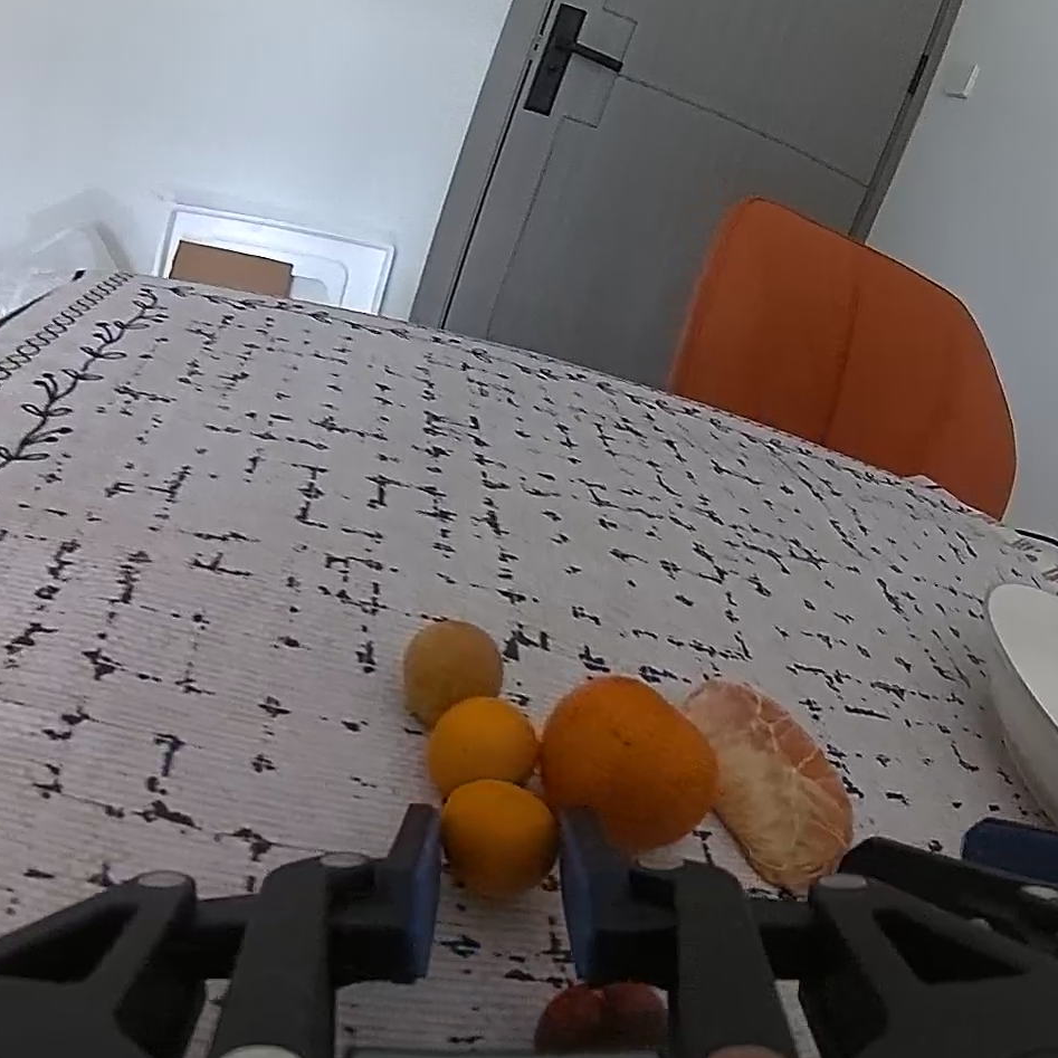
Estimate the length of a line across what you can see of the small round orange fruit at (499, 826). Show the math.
Physical span ≈ 2.2 cm
Edge pixels: (499, 781), (499, 899)
Span in pixels = 899 − 781 = 118 px
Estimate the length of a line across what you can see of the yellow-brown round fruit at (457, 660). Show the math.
Physical span ≈ 2.6 cm
Edge pixels: (400, 688), (495, 643)
Span in pixels = √((495 − 400)² + (688 − 643)²) = 105 px
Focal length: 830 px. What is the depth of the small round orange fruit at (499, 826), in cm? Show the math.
Distance from the camera = focal length × physical span ÷ span in pixels = 830 × 2.2 ÷ 118 = 15.5 cm
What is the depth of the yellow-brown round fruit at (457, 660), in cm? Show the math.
Distance from the camera = focal length × physical span ÷ span in pixels = 830 × 2.6 ÷ 105 = 20.6 cm
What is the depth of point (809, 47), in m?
1.32
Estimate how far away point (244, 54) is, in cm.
125.6
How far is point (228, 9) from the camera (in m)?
1.19
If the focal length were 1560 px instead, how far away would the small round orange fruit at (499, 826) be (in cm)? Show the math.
Distance from the camera = focal length × physical span ÷ span in pixels = 1560 × 2.2 ÷ 118 = 29.1 cm
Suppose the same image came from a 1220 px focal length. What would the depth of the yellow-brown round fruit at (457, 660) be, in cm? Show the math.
Distance from the camera = focal length × physical span ÷ span in pixels = 1220 × 2.6 ÷ 105 = 30.2 cm
